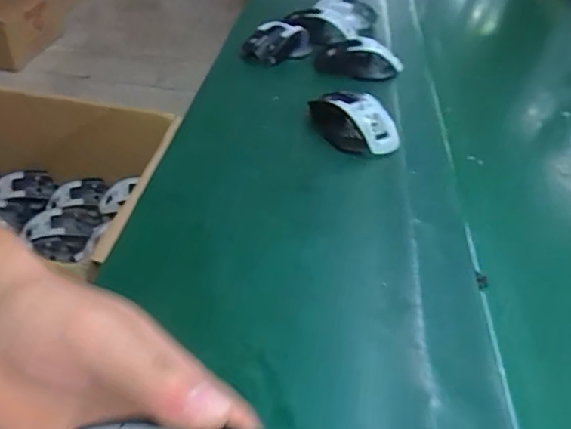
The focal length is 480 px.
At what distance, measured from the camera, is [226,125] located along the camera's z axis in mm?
559

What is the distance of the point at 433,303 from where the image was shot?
0.366 meters

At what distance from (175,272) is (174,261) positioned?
0.037 feet

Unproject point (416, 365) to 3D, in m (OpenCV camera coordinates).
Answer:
(0.088, 0.101, 0.323)

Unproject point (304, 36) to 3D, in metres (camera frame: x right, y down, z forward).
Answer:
(0.025, -0.239, 0.648)

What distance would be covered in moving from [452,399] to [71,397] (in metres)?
0.225

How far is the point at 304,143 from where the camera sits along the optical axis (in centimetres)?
52.7

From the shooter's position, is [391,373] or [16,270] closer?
[16,270]

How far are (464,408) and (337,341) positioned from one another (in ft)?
0.292

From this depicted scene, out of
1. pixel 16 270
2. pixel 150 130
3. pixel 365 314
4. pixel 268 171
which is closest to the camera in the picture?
pixel 16 270

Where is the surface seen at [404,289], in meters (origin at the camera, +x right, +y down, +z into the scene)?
(0.091, 0.057, 0.368)

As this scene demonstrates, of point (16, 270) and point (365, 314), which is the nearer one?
point (16, 270)

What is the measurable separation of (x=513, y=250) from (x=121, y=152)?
109.4 cm

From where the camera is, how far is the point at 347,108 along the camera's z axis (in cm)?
50.5

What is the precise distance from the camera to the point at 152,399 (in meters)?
0.187

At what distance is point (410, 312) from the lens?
35.5 centimetres

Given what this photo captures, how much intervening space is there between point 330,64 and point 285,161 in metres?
0.207

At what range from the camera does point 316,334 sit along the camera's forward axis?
0.336m

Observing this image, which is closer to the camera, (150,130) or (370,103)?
(370,103)

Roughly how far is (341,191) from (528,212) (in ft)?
3.215

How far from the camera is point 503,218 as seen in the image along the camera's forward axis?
1316mm

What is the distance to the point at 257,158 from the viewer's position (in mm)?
511

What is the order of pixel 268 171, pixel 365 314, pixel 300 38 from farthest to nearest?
pixel 300 38
pixel 268 171
pixel 365 314
